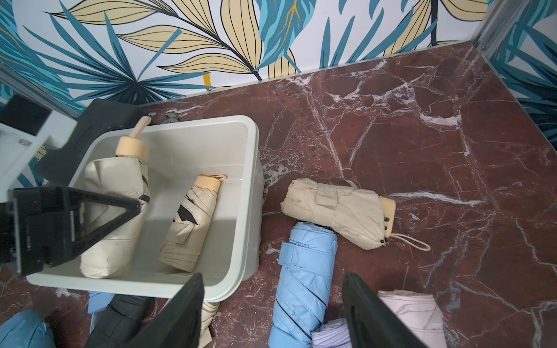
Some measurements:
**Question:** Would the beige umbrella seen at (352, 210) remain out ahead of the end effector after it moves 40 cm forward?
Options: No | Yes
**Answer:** No

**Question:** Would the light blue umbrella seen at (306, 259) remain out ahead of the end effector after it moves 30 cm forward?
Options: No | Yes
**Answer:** No

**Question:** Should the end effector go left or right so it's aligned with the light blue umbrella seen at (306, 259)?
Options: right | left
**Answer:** right

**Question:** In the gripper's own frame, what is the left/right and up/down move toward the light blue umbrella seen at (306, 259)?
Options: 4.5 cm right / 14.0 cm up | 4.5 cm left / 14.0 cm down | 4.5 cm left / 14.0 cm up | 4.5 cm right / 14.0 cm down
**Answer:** 4.5 cm right / 14.0 cm down

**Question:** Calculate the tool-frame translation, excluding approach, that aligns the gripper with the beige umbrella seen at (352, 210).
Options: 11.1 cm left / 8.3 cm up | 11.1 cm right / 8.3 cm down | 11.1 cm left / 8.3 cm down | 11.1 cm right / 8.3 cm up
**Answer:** 11.1 cm right / 8.3 cm down

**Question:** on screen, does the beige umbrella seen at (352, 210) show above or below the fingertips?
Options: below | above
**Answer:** above

